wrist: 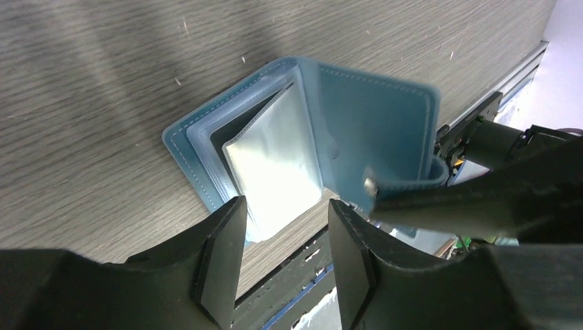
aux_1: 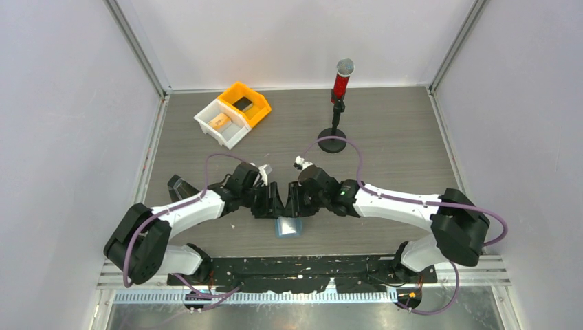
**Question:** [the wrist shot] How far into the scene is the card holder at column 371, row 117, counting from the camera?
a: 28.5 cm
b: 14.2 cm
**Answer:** b

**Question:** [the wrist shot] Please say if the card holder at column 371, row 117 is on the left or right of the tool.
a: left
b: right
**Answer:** b

